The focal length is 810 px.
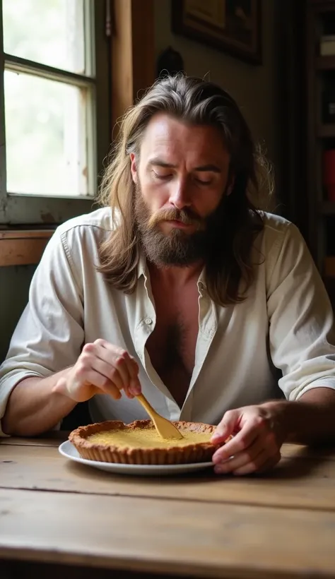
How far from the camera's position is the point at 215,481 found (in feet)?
3.96

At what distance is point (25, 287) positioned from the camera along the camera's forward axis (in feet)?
6.34

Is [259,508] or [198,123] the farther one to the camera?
[198,123]

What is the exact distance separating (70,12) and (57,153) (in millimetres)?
383

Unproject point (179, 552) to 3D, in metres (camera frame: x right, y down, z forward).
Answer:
(0.01, 0.30, 0.91)

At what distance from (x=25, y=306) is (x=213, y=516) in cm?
96

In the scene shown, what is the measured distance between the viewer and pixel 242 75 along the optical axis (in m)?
3.14

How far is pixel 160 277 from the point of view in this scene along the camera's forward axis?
6.15 feet

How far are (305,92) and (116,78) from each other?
1.46 metres

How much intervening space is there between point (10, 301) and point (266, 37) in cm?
201

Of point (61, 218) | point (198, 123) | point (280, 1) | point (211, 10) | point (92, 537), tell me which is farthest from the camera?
point (280, 1)

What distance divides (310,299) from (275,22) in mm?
2058

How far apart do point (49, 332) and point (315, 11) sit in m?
2.19

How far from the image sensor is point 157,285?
1.87 meters

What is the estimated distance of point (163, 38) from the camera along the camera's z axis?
8.15 feet

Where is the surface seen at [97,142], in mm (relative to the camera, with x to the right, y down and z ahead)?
(-195, -406, 2242)

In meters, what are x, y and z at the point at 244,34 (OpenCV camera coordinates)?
(0.29, -0.97, 3.07)

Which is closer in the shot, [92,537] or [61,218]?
[92,537]

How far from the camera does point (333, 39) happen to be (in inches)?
130

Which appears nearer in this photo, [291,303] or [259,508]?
[259,508]

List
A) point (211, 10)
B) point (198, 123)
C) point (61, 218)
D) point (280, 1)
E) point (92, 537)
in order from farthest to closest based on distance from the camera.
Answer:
point (280, 1), point (211, 10), point (61, 218), point (198, 123), point (92, 537)

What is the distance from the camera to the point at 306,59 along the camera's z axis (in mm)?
3385

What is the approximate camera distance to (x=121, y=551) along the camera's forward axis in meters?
0.92
